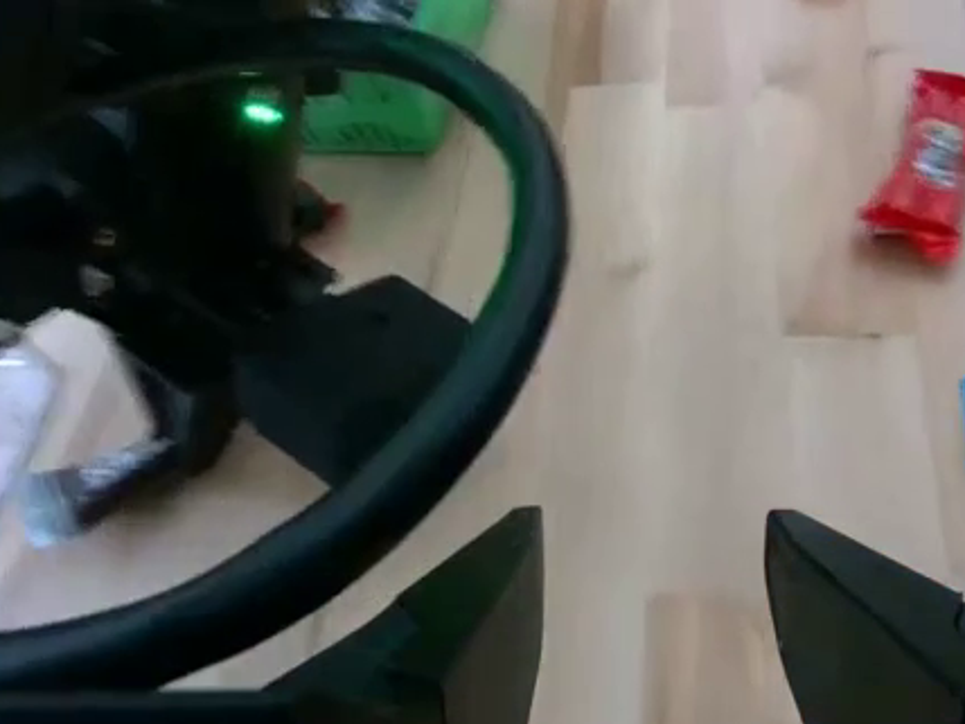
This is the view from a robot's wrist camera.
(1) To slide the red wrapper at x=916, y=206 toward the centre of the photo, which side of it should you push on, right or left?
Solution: right
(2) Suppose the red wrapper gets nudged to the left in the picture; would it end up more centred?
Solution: yes
